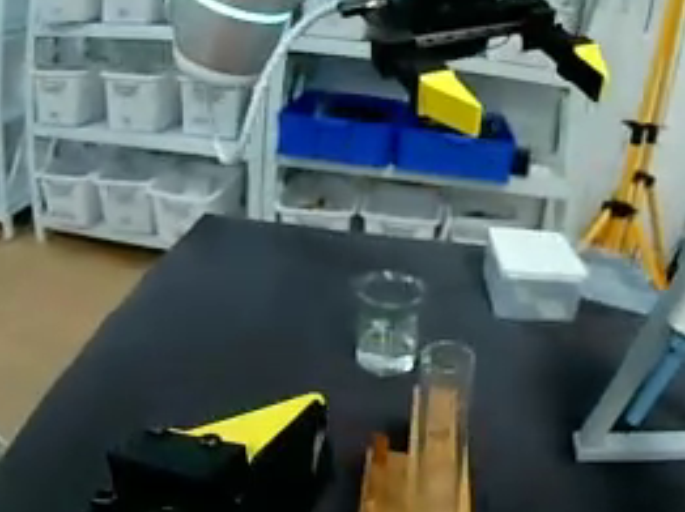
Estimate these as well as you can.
Input: The surface at (401, 382) closer than 20 cm to the lens? True or false?
Output: False
Input: In this picture, how far from the camera is the surface at (610, 64) in cm? A rough figure will do.
Output: About 212 cm
Input: Pick the farther one: the surface at (388, 118) or the surface at (631, 178).
Output: The surface at (388, 118)
